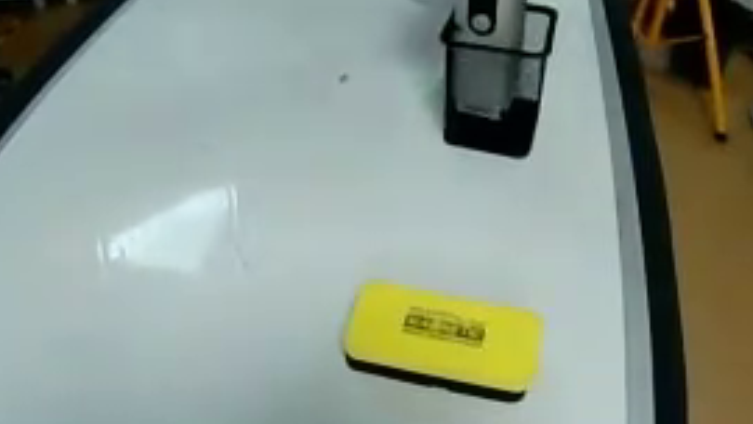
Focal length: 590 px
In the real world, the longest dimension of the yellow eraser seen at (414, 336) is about 4.2 inches.
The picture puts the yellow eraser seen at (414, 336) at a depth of 13.0 inches.
